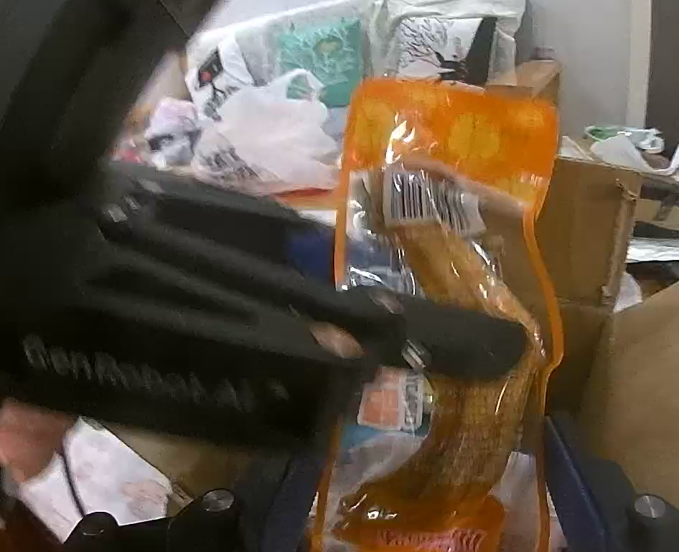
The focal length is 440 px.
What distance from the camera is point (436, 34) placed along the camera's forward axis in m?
1.462

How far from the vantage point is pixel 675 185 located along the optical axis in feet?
1.121

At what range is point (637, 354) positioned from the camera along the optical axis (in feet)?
0.476

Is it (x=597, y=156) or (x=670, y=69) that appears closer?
(x=597, y=156)

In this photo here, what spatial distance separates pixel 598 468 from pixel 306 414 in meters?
0.062

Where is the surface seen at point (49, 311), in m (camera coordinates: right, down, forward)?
(-0.043, 0.004, 0.055)

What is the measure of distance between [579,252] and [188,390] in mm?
180

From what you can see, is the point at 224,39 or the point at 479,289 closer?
the point at 479,289

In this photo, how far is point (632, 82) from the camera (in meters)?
1.336

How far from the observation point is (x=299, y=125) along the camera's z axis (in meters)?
0.643

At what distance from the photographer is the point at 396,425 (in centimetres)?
12.6

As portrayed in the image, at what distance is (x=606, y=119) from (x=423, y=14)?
845 mm

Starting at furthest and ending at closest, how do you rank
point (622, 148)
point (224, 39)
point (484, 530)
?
point (224, 39) > point (622, 148) > point (484, 530)

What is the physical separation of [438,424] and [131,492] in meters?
0.275

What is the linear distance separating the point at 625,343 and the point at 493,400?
0.287 feet

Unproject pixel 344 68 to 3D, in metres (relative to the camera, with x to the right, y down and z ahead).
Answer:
(-0.009, -0.851, 1.685)

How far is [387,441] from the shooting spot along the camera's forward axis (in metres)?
0.126

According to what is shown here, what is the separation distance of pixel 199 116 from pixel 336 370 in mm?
2325

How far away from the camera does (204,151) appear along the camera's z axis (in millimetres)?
679

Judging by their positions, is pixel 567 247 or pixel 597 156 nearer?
pixel 567 247

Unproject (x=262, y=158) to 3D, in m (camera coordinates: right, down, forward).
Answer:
(-0.116, -0.169, 0.625)

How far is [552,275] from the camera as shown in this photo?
0.645ft

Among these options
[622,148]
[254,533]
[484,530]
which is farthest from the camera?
[622,148]
